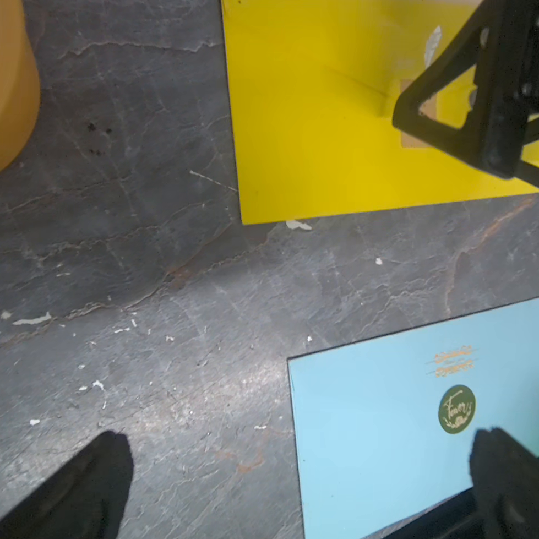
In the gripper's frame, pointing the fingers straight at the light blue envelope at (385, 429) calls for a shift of 0.05 m right and 0.11 m down.
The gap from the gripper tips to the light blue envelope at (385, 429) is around 0.15 m.
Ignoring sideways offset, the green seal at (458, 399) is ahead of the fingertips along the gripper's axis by 0.11 m.
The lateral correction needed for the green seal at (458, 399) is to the right.
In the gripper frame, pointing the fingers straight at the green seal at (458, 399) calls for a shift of 0.10 m right and 0.11 m down.
